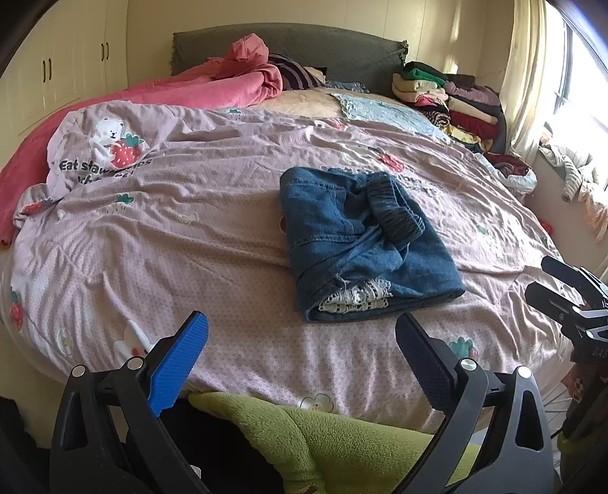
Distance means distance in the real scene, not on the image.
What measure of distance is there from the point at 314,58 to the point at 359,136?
5.464ft

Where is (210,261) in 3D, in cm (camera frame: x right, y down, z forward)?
(-9.3, 1.1, 22.5)

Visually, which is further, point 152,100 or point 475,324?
point 152,100

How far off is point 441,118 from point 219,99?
1534 mm

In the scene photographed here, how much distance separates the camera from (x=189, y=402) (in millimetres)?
148

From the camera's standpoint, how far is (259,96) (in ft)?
2.76

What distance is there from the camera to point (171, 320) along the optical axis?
185mm

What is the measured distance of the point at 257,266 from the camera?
229 millimetres

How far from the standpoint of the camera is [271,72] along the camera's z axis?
35.93 inches

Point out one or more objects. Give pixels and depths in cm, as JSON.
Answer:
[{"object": "pink strawberry duvet", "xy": [190, 236], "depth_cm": 24.6}]

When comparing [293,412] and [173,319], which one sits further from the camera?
[173,319]

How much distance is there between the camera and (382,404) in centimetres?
16.1

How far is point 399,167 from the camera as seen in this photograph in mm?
443

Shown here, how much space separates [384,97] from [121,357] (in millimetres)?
2009

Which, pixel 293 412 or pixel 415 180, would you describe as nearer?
pixel 293 412

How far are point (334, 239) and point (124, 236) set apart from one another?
0.805 ft

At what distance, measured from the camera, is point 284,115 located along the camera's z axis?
60.5cm

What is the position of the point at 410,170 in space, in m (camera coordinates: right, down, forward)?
(0.239, -0.174, 0.450)
